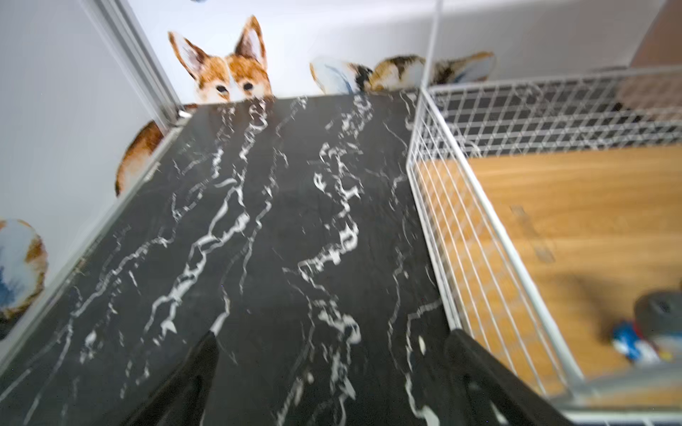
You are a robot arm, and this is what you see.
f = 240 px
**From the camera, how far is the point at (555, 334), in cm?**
Somewhere near 7.7 centimetres.

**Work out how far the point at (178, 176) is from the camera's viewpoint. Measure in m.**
Looks like 0.282 metres.

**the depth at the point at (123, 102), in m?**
Close to 0.358 metres.

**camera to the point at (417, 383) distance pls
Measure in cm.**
It's 14.0 centimetres away.

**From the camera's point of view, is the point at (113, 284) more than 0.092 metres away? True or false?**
True.

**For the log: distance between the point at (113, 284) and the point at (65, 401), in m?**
Roughly 0.075 metres in a straight line.

